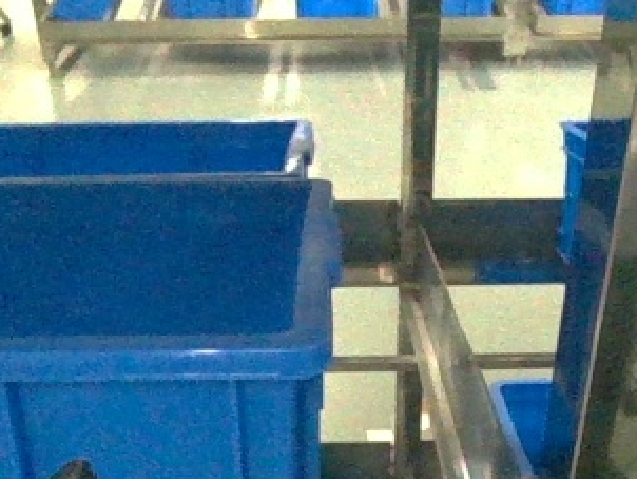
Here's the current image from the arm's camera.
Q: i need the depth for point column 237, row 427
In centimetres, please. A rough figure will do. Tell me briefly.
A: The scene depth at point column 237, row 427 is 38 centimeters.
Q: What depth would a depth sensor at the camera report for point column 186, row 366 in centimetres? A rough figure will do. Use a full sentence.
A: From where the picture was taken, point column 186, row 366 is about 37 centimeters away.
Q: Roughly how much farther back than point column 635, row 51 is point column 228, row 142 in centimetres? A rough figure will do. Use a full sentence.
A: The distance from the camera to point column 228, row 142 exceeds that to point column 635, row 51 by 77 centimeters.
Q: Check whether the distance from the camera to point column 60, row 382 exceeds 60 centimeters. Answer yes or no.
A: no
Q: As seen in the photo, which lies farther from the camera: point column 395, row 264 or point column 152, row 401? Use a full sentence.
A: Of point column 395, row 264 and point column 152, row 401, the camera is farther from point column 395, row 264.
